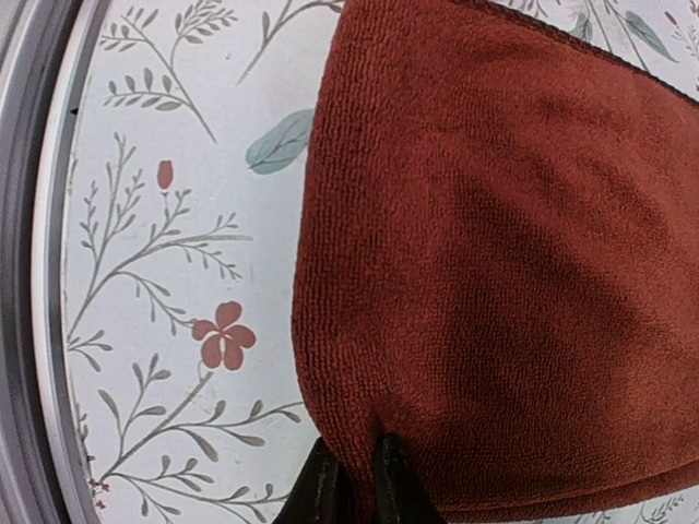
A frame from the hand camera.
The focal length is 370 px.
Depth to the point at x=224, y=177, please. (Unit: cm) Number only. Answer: 9.6
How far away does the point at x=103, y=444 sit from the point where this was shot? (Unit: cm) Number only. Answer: 9.4
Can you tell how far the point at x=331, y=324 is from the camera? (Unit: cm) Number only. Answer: 8.3
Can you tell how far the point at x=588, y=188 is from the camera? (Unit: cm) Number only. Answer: 8.6
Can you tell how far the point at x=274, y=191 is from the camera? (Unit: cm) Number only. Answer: 9.6
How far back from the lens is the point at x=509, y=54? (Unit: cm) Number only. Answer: 8.7
